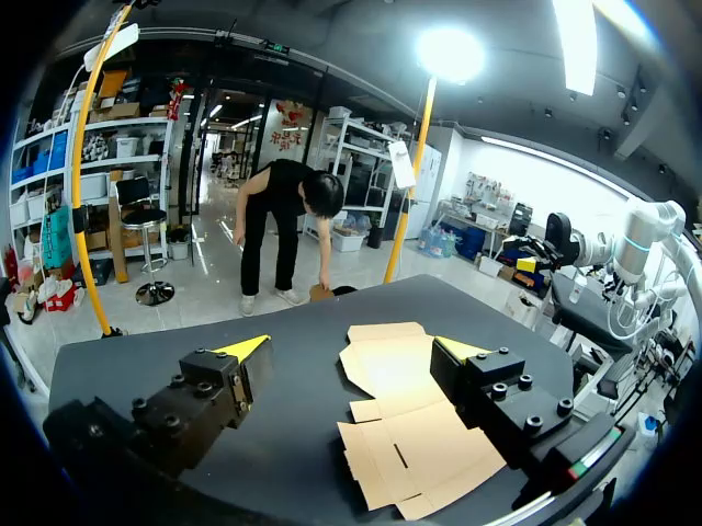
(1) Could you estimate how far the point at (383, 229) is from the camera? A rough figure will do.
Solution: Close to 369 cm.
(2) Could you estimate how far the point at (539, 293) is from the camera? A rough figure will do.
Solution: Close to 308 cm.
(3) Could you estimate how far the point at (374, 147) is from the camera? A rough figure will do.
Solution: Close to 332 cm.
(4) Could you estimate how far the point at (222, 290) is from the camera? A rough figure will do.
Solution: Close to 171 cm.
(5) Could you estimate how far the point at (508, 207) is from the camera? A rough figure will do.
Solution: Close to 387 cm.
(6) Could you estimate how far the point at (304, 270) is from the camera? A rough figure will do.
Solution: Close to 241 cm.
